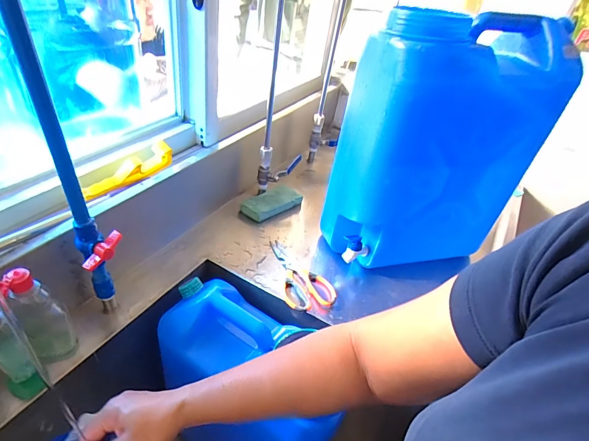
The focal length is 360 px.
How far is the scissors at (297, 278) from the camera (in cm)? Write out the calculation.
Opposite edges: (269, 244), (337, 298)
Physical size parallel to the image plane ≈ 16.6 cm
Size in pixels = √((337 - 269)² + (298 - 244)²) = 87 px
Depth = focal length · physical size / size in pixels = 360 · 16.6 / 87 = 68.7 cm
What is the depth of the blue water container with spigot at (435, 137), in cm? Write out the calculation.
Opposite edges: (353, 83), (580, 83)
Physical size parallel to the image plane ≈ 39.4 cm
Size in pixels = 580 - 353 = 227 px
Depth = focal length · physical size / size in pixels = 360 · 39.4 / 227 = 62.5 cm
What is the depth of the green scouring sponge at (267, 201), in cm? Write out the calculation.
Opposite edges: (243, 215), (296, 191)
Physical size parallel to the image plane ≈ 13.8 cm
Size in pixels = √((296 - 243)² + (215 - 191)²) = 58 px
Depth = focal length · physical size / size in pixels = 360 · 13.8 / 58 = 85.7 cm
